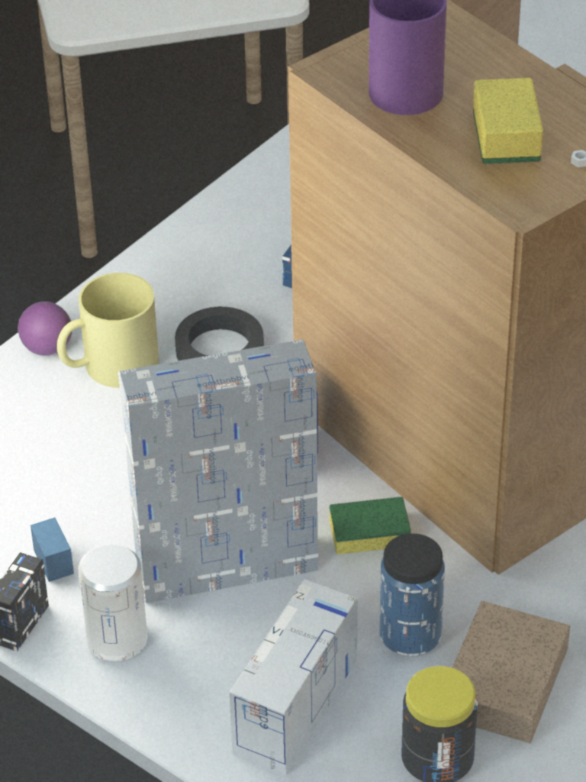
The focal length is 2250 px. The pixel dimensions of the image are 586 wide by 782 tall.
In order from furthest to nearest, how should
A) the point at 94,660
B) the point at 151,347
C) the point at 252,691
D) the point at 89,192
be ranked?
the point at 89,192
the point at 151,347
the point at 94,660
the point at 252,691

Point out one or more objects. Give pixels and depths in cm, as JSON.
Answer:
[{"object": "sponge", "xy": [368, 524], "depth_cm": 253.1}, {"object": "jar", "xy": [411, 594], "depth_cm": 235.1}]

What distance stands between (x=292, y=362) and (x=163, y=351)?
49.1 cm

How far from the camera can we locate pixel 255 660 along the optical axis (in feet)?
7.53

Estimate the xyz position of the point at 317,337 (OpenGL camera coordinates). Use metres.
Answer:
(0.029, 0.062, -2.588)

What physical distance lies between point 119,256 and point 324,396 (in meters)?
0.42

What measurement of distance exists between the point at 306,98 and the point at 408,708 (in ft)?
2.11

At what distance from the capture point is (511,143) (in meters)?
2.24

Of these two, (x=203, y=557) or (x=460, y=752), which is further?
(x=203, y=557)

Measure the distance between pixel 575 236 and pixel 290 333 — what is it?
25.34 inches

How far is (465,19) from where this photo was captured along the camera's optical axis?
8.001 ft

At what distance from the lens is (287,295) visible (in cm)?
285.8

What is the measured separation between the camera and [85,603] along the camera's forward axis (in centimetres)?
237.9

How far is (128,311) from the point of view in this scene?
276.8cm

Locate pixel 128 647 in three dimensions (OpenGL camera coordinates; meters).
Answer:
(-0.176, -0.274, -2.410)

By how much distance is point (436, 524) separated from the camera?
2.56 metres

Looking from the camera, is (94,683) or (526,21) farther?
(526,21)

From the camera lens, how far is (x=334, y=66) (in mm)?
2378
